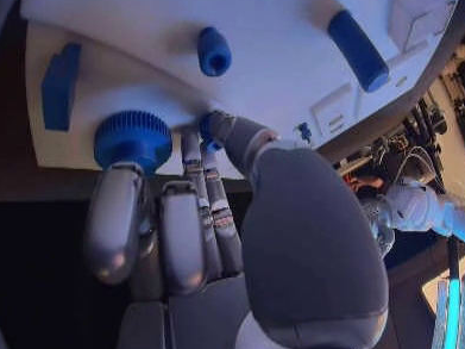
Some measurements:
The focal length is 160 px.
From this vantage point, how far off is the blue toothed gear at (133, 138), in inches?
About 3.2 inches from the camera.

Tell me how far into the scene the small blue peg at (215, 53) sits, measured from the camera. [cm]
The camera is 5.2 centimetres from the small blue peg at (215, 53).

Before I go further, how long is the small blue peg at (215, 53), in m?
Maybe 0.018 metres.

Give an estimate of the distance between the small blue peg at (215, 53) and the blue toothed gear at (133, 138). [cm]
It comes to 6.8 centimetres.

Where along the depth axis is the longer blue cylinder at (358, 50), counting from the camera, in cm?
The depth is 5.8 centimetres.

